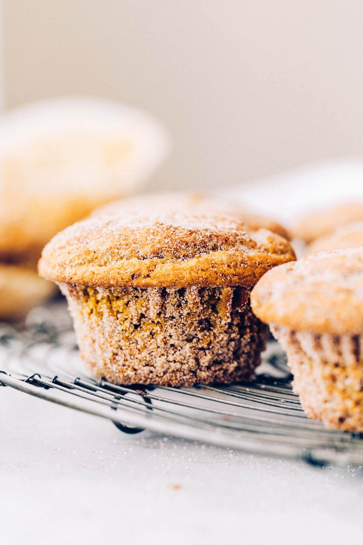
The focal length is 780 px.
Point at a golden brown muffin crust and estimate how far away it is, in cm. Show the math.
Position in the image: (161, 252)
Edges: (43, 254), (292, 250)
Size in the image = √((292 − 43)² + (254 − 250)²) = 249 px
Real size ≈ 7.6 cm
Distance = focal length × real size ÷ size in the image = 780 × 7.6 ÷ 249 = 23.8 cm
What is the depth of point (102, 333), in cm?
25.0
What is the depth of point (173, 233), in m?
0.237
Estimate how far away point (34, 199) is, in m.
0.375
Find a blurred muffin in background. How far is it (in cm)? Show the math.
Position in the image: (190, 206)
Edges: (95, 209), (286, 230)
Size in the image = √((286 − 95)² + (230 − 209)²) = 192 px
Real size ≈ 7.0 cm
Distance = focal length × real size ÷ size in the image = 780 × 7.0 ÷ 192 = 28.4 cm
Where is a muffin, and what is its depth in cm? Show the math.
Position in the image: (163, 296)
Edges: (41, 274), (265, 328)
Size in the image = √((265 − 41)² + (328 − 274)²) = 230 px
Real size ≈ 7.2 cm
Distance = focal length × real size ÷ size in the image = 780 × 7.2 ÷ 230 = 24.4 cm
